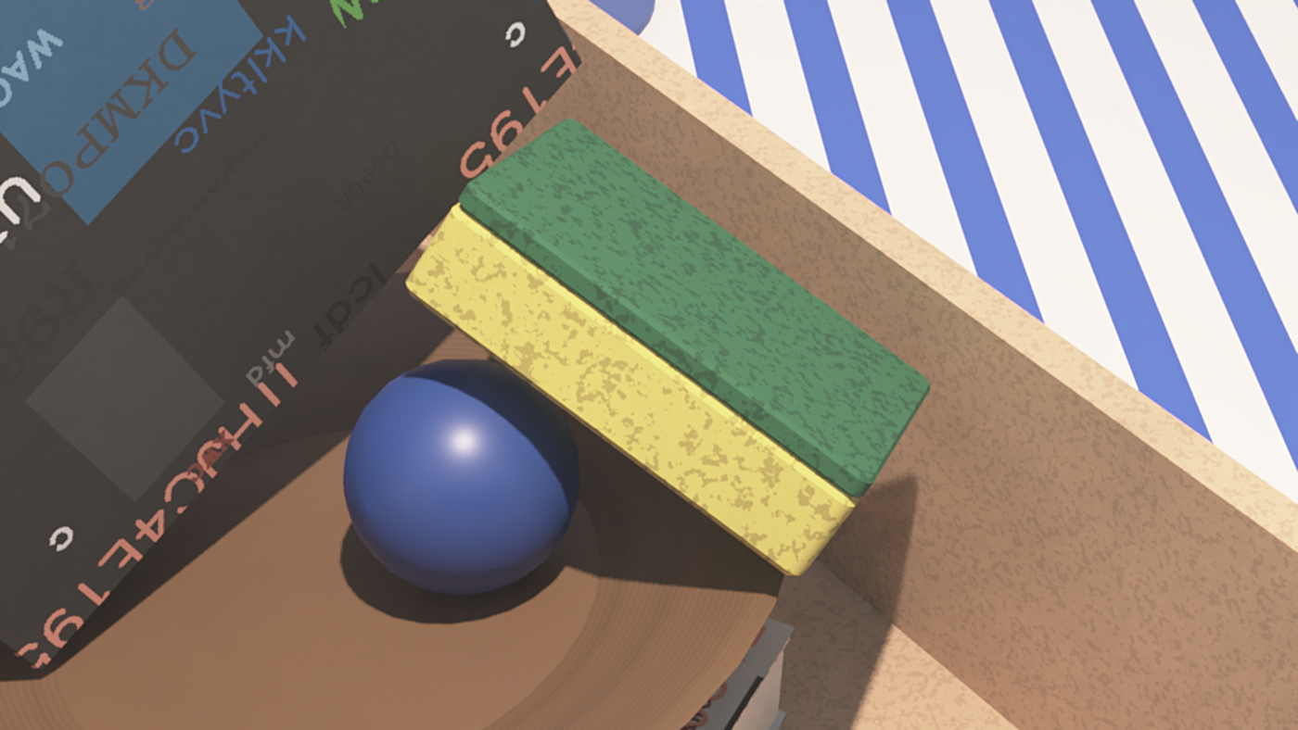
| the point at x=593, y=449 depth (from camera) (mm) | 649 |
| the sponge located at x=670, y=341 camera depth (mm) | 554 |
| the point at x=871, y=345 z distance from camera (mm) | 612 |
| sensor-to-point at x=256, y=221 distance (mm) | 586 |
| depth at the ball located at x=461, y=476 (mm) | 579 |
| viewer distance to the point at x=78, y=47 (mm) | 524 |
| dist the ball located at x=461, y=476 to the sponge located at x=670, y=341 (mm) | 62 |
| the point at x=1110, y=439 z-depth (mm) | 584 |
